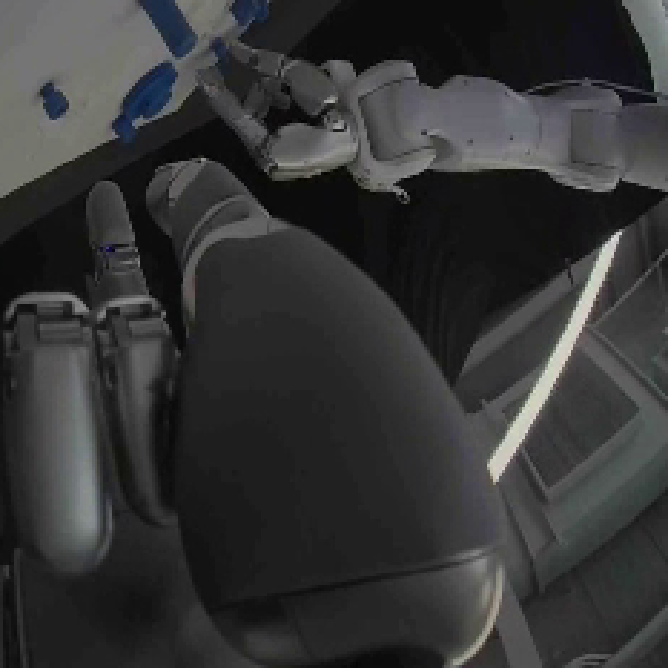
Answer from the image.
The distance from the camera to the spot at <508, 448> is 248.9 centimetres.
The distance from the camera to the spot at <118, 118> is 29.2 centimetres.
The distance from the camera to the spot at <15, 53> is 10.4 centimetres.
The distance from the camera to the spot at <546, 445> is 260.6 centimetres.
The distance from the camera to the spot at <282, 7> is 41.4 centimetres.
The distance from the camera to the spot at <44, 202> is 31.2 centimetres.
